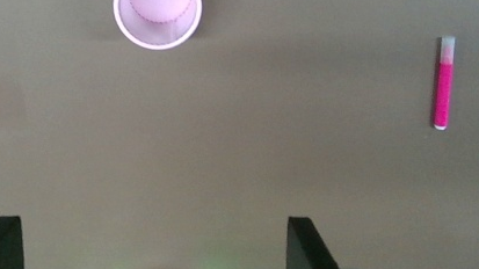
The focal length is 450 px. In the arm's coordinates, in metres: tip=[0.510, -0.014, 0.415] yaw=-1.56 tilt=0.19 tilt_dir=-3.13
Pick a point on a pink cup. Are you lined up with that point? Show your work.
Pink cup: at (157, 2)
Spot straight below the gripper: (172, 49)
Gap right in the image ≈ -0.020 m
Gap up in the image ≈ 0.039 m
Image right, in the arm's axes = (cos(yaw), sin(yaw)) = (cos(-1.56), sin(-1.56)) = (0.011, -1.000)
Image up, in the arm's axes = (-sin(yaw), cos(yaw)) = (1.000, 0.011)
Move = gap right × image right + gap up × image up = -0.020 × (0.011, -1.000) + 0.039 × (1.000, 0.011) = (0.039, 0.020) m
Goal = tip + move = (0.510, -0.014) + (0.039, 0.020) = (0.549, 0.006) m
Distance to move = √(0.039² + 0.020²) = 0.044 m
Lined up (within 0.02 m)? 0.044 ≥ 0.02, so no
